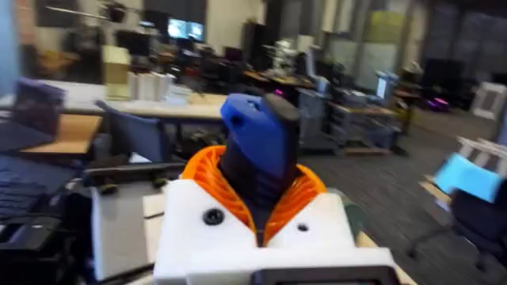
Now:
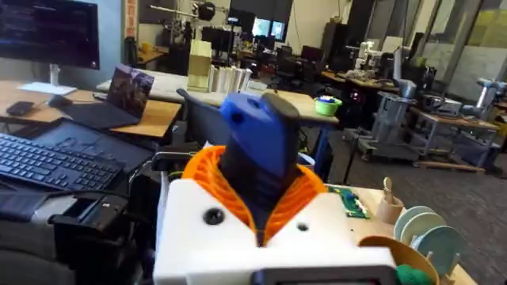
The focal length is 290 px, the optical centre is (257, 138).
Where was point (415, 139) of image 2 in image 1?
[334, 130]
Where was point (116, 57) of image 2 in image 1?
[12, 68]
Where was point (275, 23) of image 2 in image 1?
[193, 24]
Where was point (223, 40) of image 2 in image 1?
[139, 44]
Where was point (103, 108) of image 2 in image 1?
[7, 128]
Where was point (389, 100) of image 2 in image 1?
[308, 96]
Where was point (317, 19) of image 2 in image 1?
[233, 19]
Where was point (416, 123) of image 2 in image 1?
[332, 115]
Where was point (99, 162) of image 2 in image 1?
[15, 188]
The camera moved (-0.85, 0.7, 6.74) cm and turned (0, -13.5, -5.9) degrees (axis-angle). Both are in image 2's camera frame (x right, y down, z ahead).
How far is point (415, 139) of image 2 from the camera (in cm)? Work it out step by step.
Match in image 1: (334, 130)
Lens distortion: small
Corrected for the turn = (334, 130) rotated by (0, 13.5, 5.9) degrees = (414, 142)
Shift in y = 142 - 139 = 3 px, too small to triangulate
Depth ≈ 406.6 cm
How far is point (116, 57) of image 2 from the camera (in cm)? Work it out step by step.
Match in image 1: (12, 68)
Lens distortion: small
Corrected for the turn = (12, 68) rotated by (0, 13.5, 5.9) degrees = (118, 60)
Shift in y = 60 - 57 = 3 px, too small to triangulate
Depth ≈ 264.9 cm
